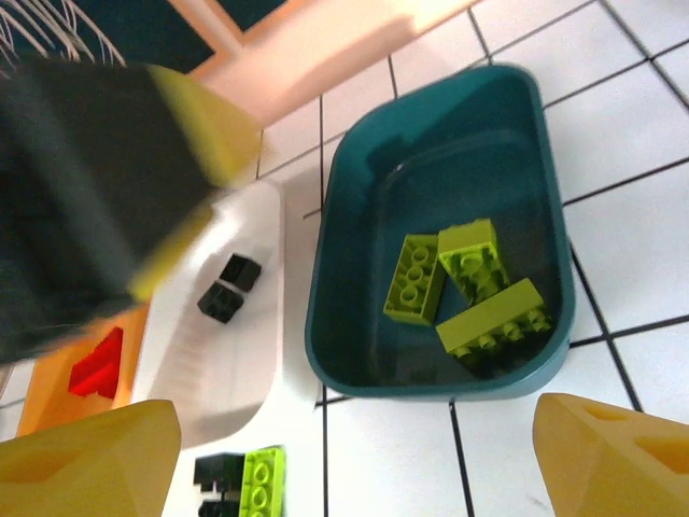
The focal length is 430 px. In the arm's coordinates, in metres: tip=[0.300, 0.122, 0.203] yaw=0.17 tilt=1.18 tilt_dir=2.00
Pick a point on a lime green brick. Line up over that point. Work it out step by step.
Lime green brick: pixel (512, 312)
Where the gripper would land: (546, 509)
Error right in the image: about 0.016 m (measured in the arm's xy plane; from this camera angle, the point appears left of the landing spot)
Error up in the image: about 0.097 m
Image right, in the arm's axes = (cos(yaw), sin(yaw)) = (cos(0.17), sin(0.17)) = (0.986, 0.169)
Image up, in the arm's axes = (-sin(yaw), cos(yaw)) = (-0.169, 0.986)
Move = error right * image right + error up * image up = 0.016 * (0.986, 0.169) + 0.097 * (-0.169, 0.986) = (-0.001, 0.098) m
Goal = tip + move = (0.300, 0.122) + (-0.001, 0.098) = (0.299, 0.220) m
Length of the move = sqrt((-0.001)^2 + 0.098^2) = 0.098 m
Lined up already (within 0.02 m)? 0.098 >= 0.02, so no
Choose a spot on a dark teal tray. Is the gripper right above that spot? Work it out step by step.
Dark teal tray: pixel (455, 153)
Where the gripper would land: (546, 509)
Error right in the image: about 0.003 m
Error up in the image: about 0.270 m
Image right, in the arm's axes = (cos(yaw), sin(yaw)) = (cos(0.17), sin(0.17)) = (0.986, 0.169)
Image up, in the arm's axes = (-sin(yaw), cos(yaw)) = (-0.169, 0.986)
Move = error right * image right + error up * image up = 0.003 * (0.986, 0.169) + 0.270 * (-0.169, 0.986) = (-0.043, 0.267) m
Goal = tip + move = (0.300, 0.122) + (-0.043, 0.267) = (0.257, 0.389) m
Length of the move = sqrt((-0.043)^2 + 0.267^2) = 0.270 m
Lined up (within 0.02 m)? 0.270 >= 0.02, so no
